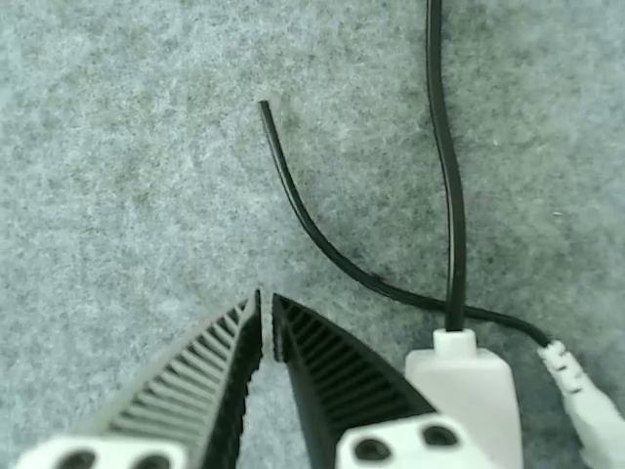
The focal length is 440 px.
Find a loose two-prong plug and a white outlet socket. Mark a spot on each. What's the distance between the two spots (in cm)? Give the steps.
Loose two-prong plug: pixel (592, 415), depth ≈ 11.7 cm
White outlet socket: pixel (464, 386), depth ≈ 11.6 cm
Difference across the image ≈ 3.5 cm
Depth difference = 11.7 - 11.6 = 0.1 cm
Total distance = sqrt(difference across the image^2 + depth difference^2) = sqrt(3.5^2 + 0.1^2) = 3.5 cm
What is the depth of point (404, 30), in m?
0.141
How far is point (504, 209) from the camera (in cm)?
13.5
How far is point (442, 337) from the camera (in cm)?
12.3
